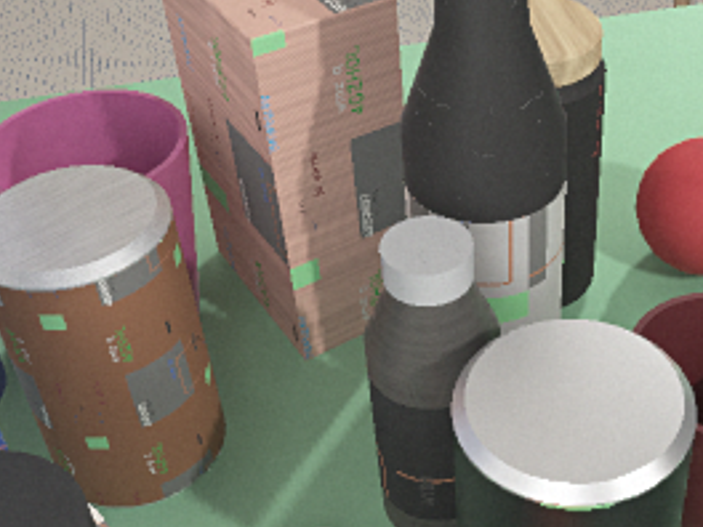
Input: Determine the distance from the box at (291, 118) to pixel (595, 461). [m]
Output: 0.19 m.
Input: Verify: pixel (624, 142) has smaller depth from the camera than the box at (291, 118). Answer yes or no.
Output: No.
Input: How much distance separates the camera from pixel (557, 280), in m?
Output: 0.42 m.
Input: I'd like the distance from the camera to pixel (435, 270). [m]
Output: 0.34 m.
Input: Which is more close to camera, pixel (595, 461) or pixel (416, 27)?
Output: Pixel (595, 461).
